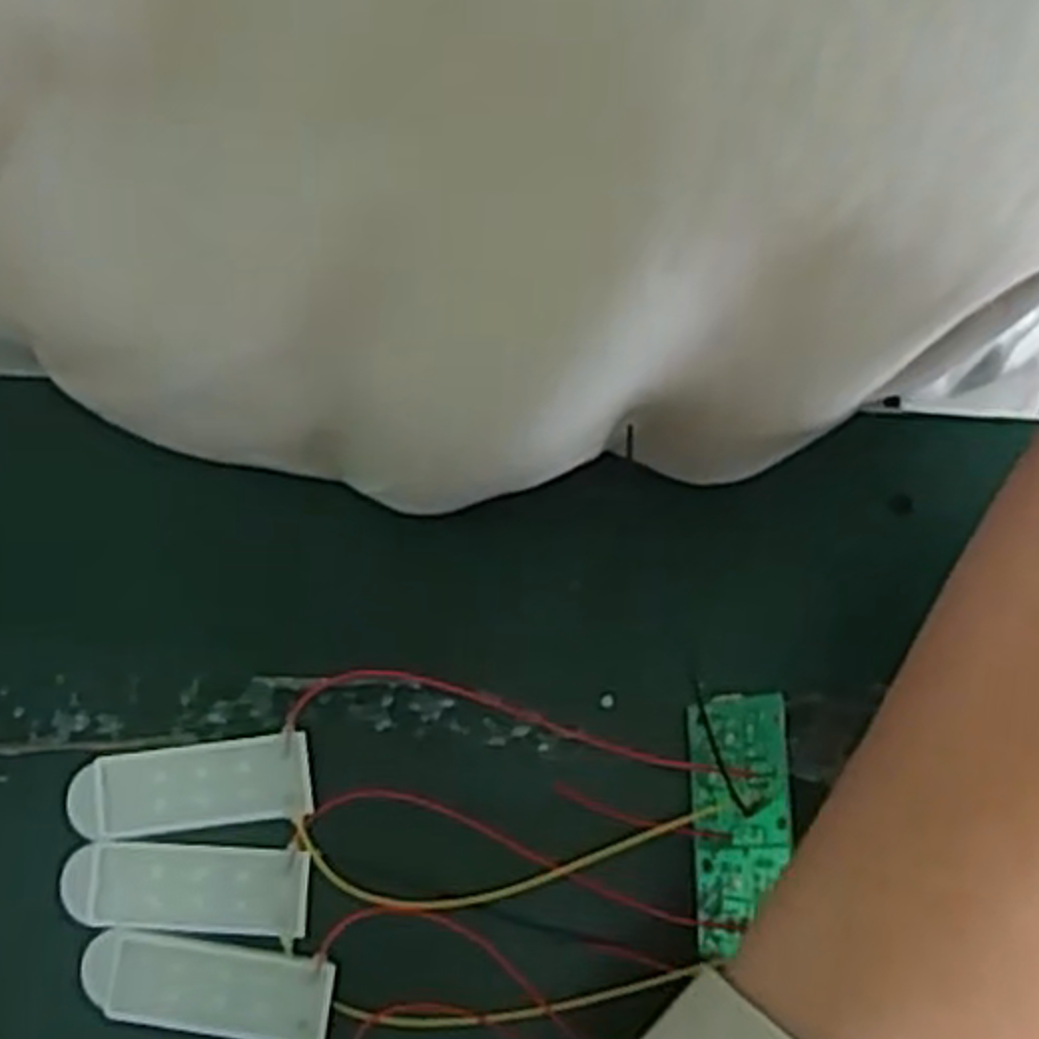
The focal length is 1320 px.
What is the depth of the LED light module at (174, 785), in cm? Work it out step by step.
Opposite edges: (66, 799), (310, 774)
Real span ≈ 5.9 cm
Apparent span = √((310 − 66)² + (799 − 774)²) = 245 px
Depth = focal length × real span / apparent span = 1320 × 5.9 / 245 = 31.8 cm
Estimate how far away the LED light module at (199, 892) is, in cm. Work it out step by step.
Opposite edges: (60, 878), (308, 897)
Real span ≈ 5.9 cm
Apparent span = √((308 − 60)² + (897 − 878)²) = 249 px
Depth = focal length × real span / apparent span = 1320 × 5.9 / 249 = 31.3 cm
